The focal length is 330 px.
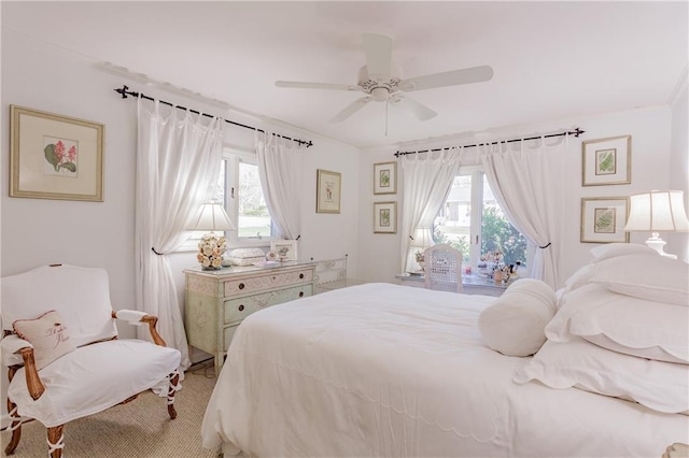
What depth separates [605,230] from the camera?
3377 mm

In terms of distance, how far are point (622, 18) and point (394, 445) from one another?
2502 millimetres

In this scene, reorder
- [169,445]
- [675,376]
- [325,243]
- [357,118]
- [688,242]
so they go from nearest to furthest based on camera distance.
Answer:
1. [675,376]
2. [169,445]
3. [688,242]
4. [357,118]
5. [325,243]

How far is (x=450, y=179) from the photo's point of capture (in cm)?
423

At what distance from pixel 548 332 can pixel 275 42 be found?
2.21m

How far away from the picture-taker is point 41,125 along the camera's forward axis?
2207mm

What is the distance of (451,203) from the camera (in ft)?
14.3

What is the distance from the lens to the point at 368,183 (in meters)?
5.03

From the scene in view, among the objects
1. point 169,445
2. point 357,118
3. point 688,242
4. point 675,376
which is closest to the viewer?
point 675,376

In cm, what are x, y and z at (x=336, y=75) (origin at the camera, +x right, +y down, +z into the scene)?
(-6, -120, 255)

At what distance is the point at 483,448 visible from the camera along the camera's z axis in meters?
1.11

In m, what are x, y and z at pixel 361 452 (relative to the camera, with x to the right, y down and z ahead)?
(0.07, 0.92, 1.35)

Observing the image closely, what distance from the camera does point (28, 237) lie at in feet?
7.13

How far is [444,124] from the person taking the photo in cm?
379

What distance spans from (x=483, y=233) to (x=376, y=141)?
193 cm

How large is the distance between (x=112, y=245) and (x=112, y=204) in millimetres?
323

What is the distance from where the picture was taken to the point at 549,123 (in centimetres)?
365

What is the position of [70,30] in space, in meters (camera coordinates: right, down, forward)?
(-1.72, -1.25, 2.04)

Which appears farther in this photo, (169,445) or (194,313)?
(194,313)

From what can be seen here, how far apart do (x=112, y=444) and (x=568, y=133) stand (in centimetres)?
475

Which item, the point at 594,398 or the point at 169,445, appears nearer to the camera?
the point at 594,398

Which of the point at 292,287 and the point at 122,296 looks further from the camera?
the point at 292,287

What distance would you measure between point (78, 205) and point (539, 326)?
3.02m
